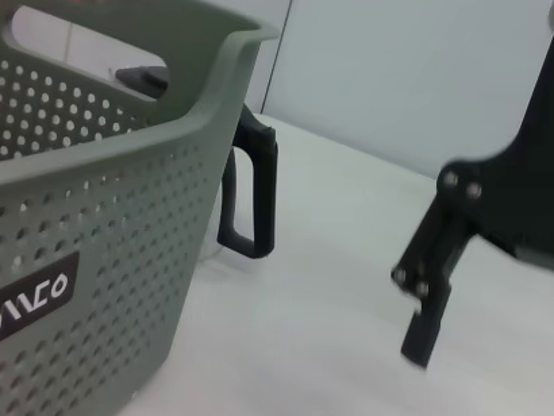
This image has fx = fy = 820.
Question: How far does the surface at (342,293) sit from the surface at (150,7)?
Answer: The distance of the surface at (150,7) from the surface at (342,293) is about 25.5 centimeters.

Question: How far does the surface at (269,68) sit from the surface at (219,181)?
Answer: The distance of the surface at (219,181) from the surface at (269,68) is about 60.6 centimeters.

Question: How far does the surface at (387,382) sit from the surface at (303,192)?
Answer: The distance of the surface at (303,192) from the surface at (387,382) is about 30.5 centimeters.

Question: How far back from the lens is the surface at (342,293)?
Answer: Seen from the camera, the surface at (342,293) lies at a depth of 59.5 centimeters.

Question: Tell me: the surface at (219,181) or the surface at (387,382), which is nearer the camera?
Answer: Of the surface at (219,181) and the surface at (387,382), the one in front from the camera's view is the surface at (219,181).

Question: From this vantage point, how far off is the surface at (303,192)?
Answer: The z-distance from the camera to the surface at (303,192) is 77.5 centimeters.

